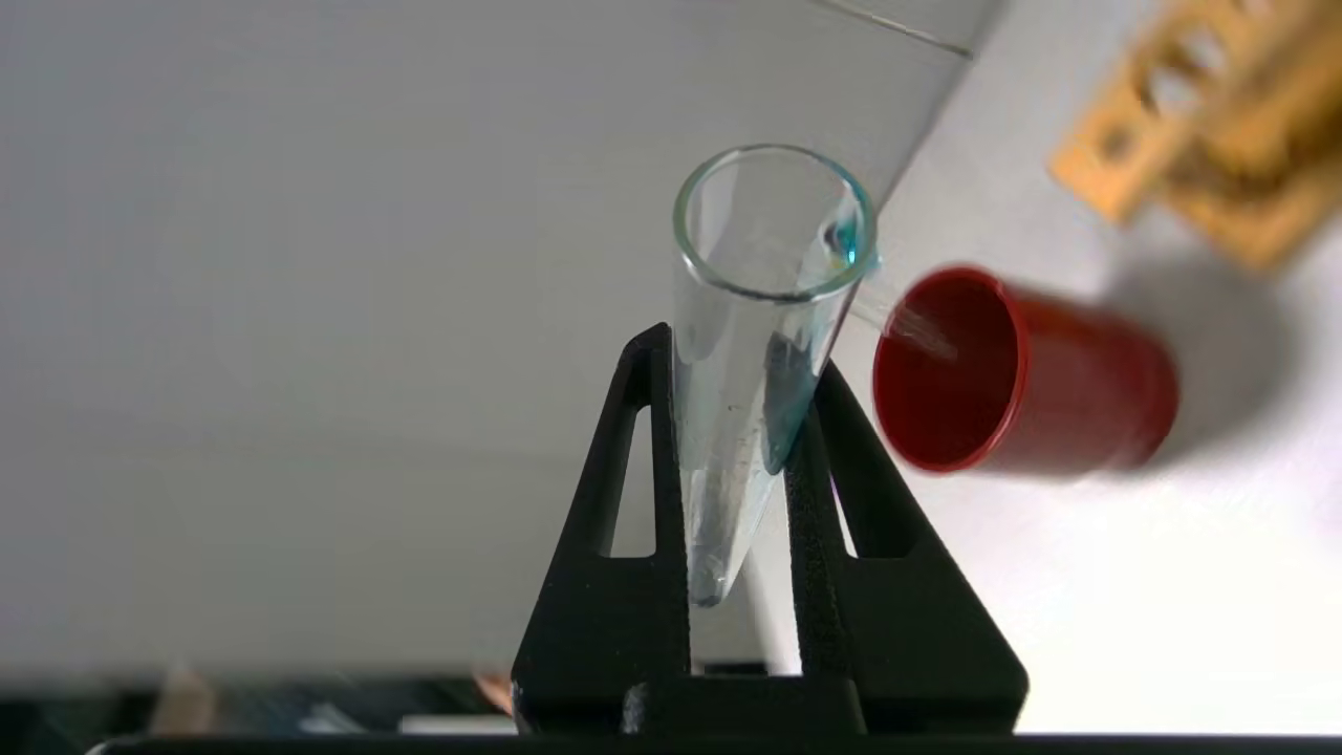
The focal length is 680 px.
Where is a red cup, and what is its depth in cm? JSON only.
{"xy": [1022, 384], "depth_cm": 22.9}
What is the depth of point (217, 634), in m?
0.72
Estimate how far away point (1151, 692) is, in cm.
26.1
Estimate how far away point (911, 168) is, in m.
0.44
